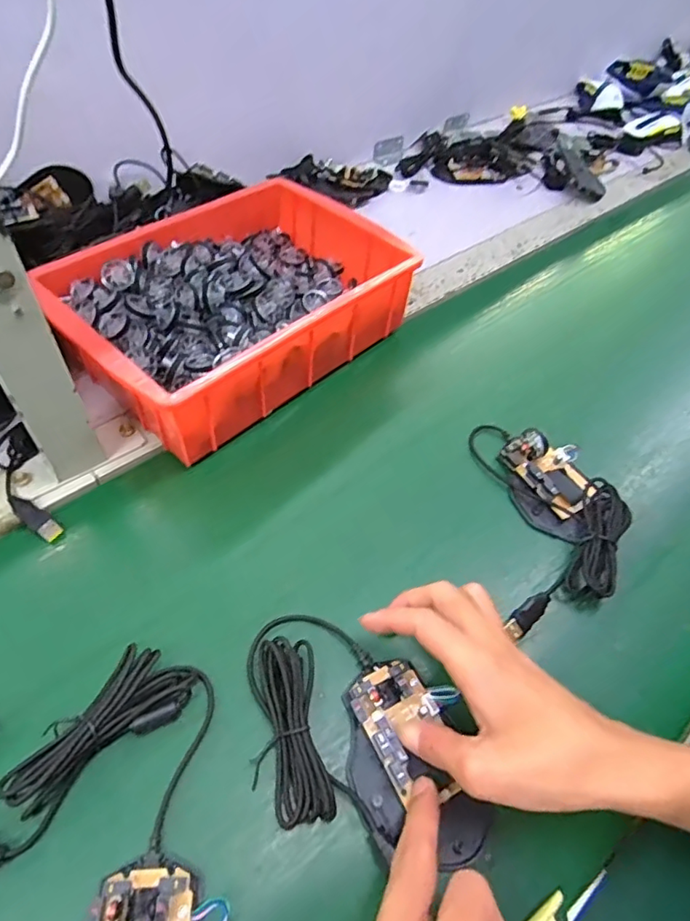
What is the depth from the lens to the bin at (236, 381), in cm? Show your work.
Edges: (101, 384), (359, 213)
Real span across the line of sight ≈ 28.6 cm
Apparent span = √((359 − 101)² + (384 − 213)²) = 310 px
Focal length ≈ 540 px
Distance from the camera = focal length × real span / apparent span = 540 × 28.6 / 310 = 49.8 cm
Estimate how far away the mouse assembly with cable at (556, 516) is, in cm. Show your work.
Edges: (477, 426), (522, 639)
Real span across the line of sight ≈ 17.0 cm
Apparent span = √((522 − 477)² + (639 − 426)²) = 218 px
Distance from the camera = focal length × real span / apparent span = 540 × 17.0 / 218 = 42.1 cm
